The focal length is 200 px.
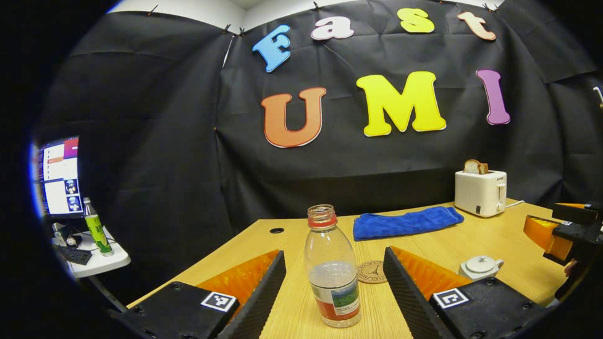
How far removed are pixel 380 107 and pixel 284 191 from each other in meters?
0.511

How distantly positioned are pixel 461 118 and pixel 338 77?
512mm

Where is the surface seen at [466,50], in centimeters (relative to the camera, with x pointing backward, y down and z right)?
(-43.3, -57.5, 63.7)

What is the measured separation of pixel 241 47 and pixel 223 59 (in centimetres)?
12.0

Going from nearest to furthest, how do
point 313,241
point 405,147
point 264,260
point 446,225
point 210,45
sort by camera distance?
point 264,260 → point 313,241 → point 446,225 → point 405,147 → point 210,45

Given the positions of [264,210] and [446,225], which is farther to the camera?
[264,210]

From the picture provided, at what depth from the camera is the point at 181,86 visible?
0.674 meters

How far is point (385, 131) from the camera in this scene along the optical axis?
0.635 m

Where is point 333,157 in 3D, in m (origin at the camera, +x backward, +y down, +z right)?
(-0.690, -0.048, 0.113)

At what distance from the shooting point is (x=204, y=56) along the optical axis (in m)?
0.741

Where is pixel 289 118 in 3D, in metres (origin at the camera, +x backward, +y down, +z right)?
(-0.745, -0.224, -0.052)

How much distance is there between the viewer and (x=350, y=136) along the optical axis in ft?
2.210

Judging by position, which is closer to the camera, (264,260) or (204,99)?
(264,260)

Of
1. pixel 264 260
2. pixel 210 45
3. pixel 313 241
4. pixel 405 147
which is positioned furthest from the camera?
pixel 210 45

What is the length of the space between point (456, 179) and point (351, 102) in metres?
0.506

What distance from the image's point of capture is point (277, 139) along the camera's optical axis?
2.482ft

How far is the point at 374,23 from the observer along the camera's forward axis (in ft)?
2.051

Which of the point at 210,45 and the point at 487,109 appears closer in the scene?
the point at 487,109

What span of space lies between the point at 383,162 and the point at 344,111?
259 millimetres

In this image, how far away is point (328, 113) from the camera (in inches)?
27.55

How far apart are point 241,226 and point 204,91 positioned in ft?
2.361

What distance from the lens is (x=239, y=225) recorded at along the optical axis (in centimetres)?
83.7

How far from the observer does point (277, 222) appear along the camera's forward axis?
70.5 centimetres
